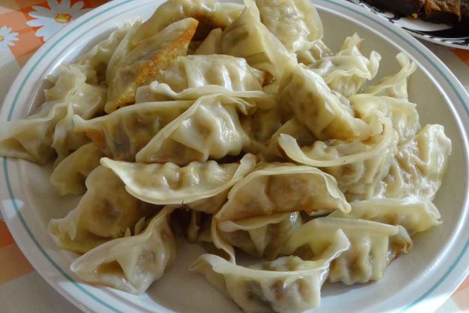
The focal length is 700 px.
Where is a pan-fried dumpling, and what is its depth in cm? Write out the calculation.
Pixel: (274, 280)
Opposite edges: (191, 269), (348, 247)
Size in the image = √((348 − 191)² + (269 − 247)²) = 159 px
Physical size ≈ 7.9 cm
Depth = focal length × physical size ÷ size in the image = 700 × 7.9 ÷ 159 = 34.8 cm
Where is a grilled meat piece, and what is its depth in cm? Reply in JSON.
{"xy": [459, 2], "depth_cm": 53.2}
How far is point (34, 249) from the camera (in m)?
0.348
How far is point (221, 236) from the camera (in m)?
0.361
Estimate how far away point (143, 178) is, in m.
0.352
